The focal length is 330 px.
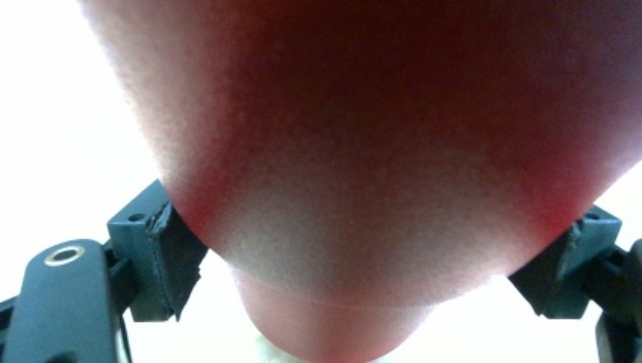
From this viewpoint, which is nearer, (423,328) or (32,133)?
(423,328)

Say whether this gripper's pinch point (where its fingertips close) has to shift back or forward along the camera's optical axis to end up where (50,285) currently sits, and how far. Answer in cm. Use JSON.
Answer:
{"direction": "back", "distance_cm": 5.2}

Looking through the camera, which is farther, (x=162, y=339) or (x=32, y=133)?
(x=32, y=133)

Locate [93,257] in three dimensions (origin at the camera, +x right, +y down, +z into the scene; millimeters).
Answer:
(-47, 16, 67)

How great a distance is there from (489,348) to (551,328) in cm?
3.2

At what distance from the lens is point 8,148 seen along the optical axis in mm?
182

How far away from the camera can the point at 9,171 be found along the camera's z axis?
0.172 meters

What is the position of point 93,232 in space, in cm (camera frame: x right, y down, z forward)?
(-10.9, 2.4, 15.6)

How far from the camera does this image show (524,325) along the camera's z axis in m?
0.142

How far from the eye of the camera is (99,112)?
20.9 cm

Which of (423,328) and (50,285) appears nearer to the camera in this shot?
(50,285)

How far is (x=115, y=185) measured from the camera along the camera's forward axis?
0.174 metres

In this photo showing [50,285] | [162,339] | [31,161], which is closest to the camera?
[50,285]

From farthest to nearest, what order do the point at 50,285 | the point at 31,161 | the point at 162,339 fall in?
the point at 31,161, the point at 162,339, the point at 50,285

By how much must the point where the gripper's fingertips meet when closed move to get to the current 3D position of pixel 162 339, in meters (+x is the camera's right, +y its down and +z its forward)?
(-0.072, 0.060, 0.015)

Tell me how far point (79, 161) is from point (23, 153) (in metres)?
0.031

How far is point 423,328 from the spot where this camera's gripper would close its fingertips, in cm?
7.4

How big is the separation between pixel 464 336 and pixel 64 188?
0.207 metres

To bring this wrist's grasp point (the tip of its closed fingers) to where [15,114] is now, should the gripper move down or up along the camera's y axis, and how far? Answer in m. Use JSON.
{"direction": "up", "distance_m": 0.044}

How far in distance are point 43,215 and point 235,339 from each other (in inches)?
4.53

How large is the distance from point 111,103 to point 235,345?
0.587 ft

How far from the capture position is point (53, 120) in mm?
202

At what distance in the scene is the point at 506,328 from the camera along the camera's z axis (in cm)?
14.1

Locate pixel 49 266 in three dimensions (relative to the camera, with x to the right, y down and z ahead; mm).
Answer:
(-53, 17, 64)

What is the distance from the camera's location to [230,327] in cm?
13.2

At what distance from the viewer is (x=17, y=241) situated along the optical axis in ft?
0.489

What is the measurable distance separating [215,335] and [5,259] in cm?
10.1
